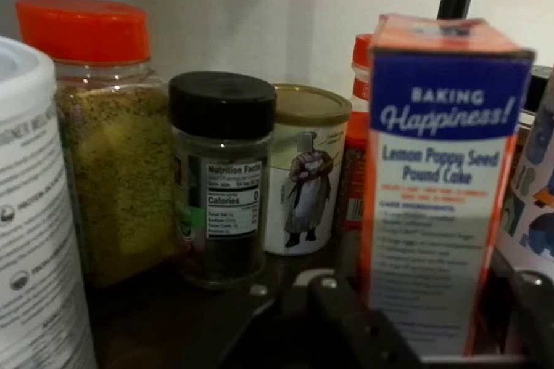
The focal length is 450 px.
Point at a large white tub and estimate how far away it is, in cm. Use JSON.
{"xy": [3, 230], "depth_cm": 12.4}
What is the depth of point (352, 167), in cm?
31.8
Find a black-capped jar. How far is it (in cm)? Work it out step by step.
Position in the image: (221, 181)
Endpoints: (209, 287), (224, 72)
Apparent size = √((224 - 209)² + (287 - 72)²) = 216 px
Actual size ≈ 12.3 cm
Distance = focal length × actual size / apparent size = 450 × 12.3 / 216 = 25.6 cm
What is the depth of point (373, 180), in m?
0.118
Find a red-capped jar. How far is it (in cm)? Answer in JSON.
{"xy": [114, 150], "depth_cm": 22.5}
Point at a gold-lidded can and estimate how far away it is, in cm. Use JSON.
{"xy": [308, 175], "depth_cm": 28.4}
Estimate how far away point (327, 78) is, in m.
0.572
